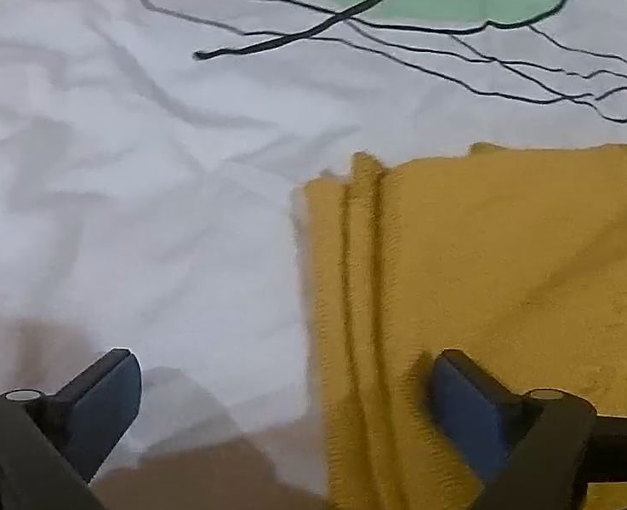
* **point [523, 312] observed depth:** 149mm
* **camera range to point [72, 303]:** 162mm
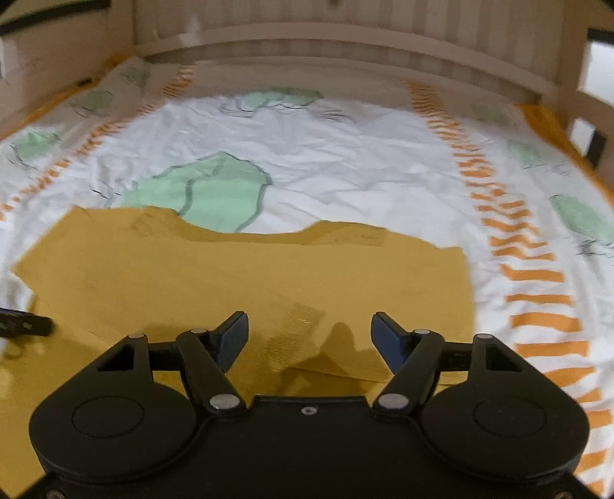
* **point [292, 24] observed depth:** 766mm
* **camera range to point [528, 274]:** 229mm
